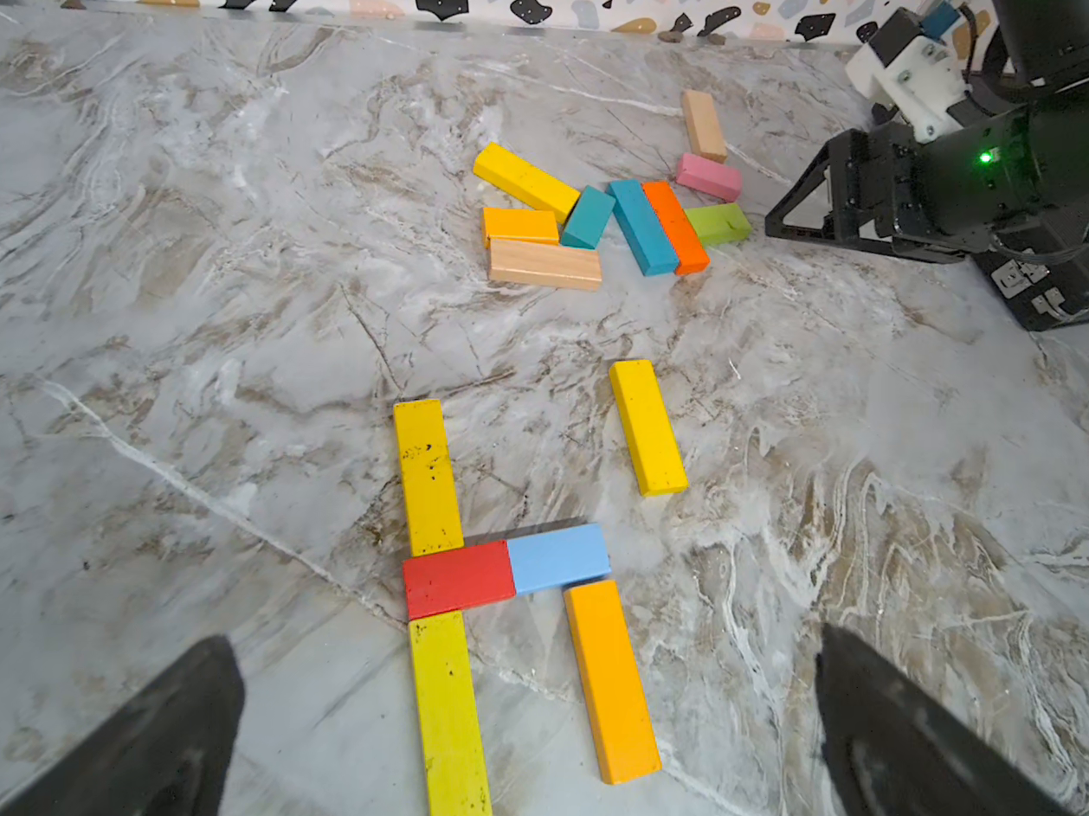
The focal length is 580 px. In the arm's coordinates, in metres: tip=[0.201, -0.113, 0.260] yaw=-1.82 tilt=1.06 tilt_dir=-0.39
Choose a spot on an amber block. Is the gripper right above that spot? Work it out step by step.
Amber block: at (612, 677)
Spot straight below the gripper: (409, 715)
Error right in the image ≈ 0.107 m
Error up in the image ≈ 0.016 m
Image right, in the arm's axes = (cos(yaw), sin(yaw)) = (cos(-1.82), sin(-1.82)) = (-0.247, -0.969)
Image up, in the arm's axes = (-sin(yaw), cos(yaw)) = (0.969, -0.247)
Move = error right * image right + error up * image up = 0.107 * (-0.247, -0.969) + 0.016 * (0.969, -0.247) = (-0.011, -0.108) m
Target = tip + move = (0.201, -0.113) + (-0.011, -0.108) = (0.190, -0.221) m
Length of the move = sqrt((-0.011)^2 + (-0.108)^2) = 0.109 m
Lined up (within 0.02 m)? 0.109 >= 0.02, so no
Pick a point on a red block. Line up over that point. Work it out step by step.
Red block: at (459, 580)
Spot straight below the gripper: (409, 715)
Error right in the image ≈ 0.021 m
Error up in the image ≈ 0.060 m
Image right, in the arm's axes = (cos(yaw), sin(yaw)) = (cos(-1.82), sin(-1.82)) = (-0.247, -0.969)
Image up, in the arm's axes = (-sin(yaw), cos(yaw)) = (0.969, -0.247)
Move = error right * image right + error up * image up = 0.021 * (-0.247, -0.969) + 0.060 * (0.969, -0.247) = (0.053, -0.035) m
Target = tip + move = (0.201, -0.113) + (0.053, -0.035) = (0.254, -0.148) m
Length of the move = sqrt(0.053^2 + (-0.035)^2) = 0.064 m
Lined up before the move (within 0.02 m)? 0.064 >= 0.02, so no
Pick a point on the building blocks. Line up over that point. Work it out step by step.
Building blocks: at (447, 717)
Spot straight below the gripper: (409, 715)
Error right in the image ≈ 0.019 m
Error up in the image ≈ -0.001 m
Image right, in the arm's axes = (cos(yaw), sin(yaw)) = (cos(-1.82), sin(-1.82)) = (-0.247, -0.969)
Image up, in the arm's axes = (-sin(yaw), cos(yaw)) = (0.969, -0.247)
Move = error right * image right + error up * image up = 0.019 * (-0.247, -0.969) + (-0.001) * (0.969, -0.247) = (-0.006, -0.018) m
Target = tip + move = (0.201, -0.113) + (-0.006, -0.018) = (0.195, -0.131) m
Length of the move = sqrt((-0.006)^2 + (-0.018)^2) = 0.019 m
Lined up before the move (within 0.02 m)? 0.019 < 0.02, so yes
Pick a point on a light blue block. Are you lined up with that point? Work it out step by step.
Light blue block: at (557, 557)
Spot straight below the gripper: (409, 715)
Error right in the image ≈ 0.077 m
Error up in the image ≈ 0.073 m
Image right, in the arm's axes = (cos(yaw), sin(yaw)) = (cos(-1.82), sin(-1.82)) = (-0.247, -0.969)
Image up, in the arm's axes = (-sin(yaw), cos(yaw)) = (0.969, -0.247)
Move = error right * image right + error up * image up = 0.077 * (-0.247, -0.969) + 0.073 * (0.969, -0.247) = (0.052, -0.093) m
Target = tip + move = (0.201, -0.113) + (0.052, -0.093) = (0.253, -0.206) m
Length of the move = sqrt(0.052^2 + (-0.093)^2) = 0.107 m
Lined up (within 0.02 m)? 0.107 >= 0.02, so no
